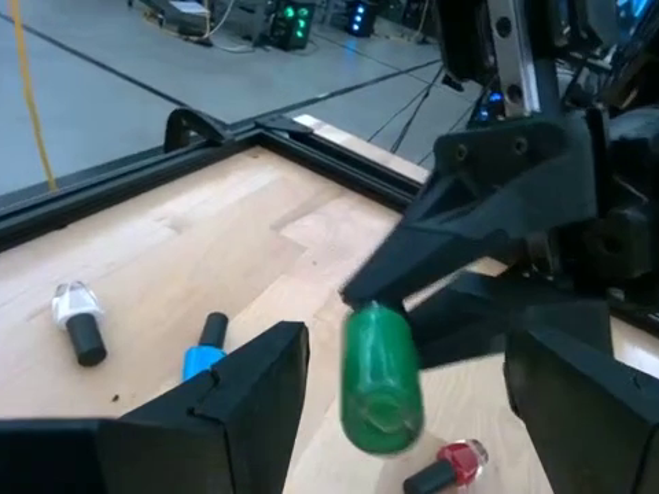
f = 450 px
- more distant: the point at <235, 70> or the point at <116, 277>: point at <235, 70>
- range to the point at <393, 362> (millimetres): 94
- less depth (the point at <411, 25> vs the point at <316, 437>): point at <316, 437>
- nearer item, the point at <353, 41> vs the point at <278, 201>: point at <278, 201>
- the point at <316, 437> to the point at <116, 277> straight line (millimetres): 185
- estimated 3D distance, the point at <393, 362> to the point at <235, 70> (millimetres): 3851
